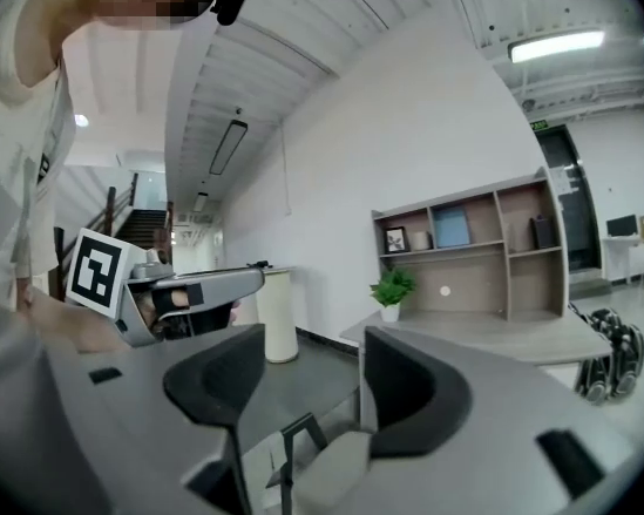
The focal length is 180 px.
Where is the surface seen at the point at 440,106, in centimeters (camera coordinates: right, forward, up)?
(70.2, 70.2, 84.6)

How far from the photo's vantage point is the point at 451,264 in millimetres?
816

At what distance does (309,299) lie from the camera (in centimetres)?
165.6

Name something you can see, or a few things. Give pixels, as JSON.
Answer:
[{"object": "black armrest", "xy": [293, 440]}]

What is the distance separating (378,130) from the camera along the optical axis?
3.313ft

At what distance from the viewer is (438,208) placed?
0.785 metres

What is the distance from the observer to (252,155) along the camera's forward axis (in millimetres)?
2498

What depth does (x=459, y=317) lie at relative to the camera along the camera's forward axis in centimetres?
72.6

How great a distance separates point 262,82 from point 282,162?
3.010 feet

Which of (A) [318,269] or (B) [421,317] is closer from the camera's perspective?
(B) [421,317]

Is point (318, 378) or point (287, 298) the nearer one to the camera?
point (318, 378)

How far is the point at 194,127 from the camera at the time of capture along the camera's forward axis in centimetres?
160.2

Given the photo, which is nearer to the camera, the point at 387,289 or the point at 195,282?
the point at 195,282

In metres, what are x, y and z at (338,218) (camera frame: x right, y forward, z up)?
(0.129, 1.341, 0.298)

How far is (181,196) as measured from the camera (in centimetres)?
339.4

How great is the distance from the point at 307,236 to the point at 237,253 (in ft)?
6.922

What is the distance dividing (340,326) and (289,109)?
8.012ft

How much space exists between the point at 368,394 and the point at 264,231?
2.064m
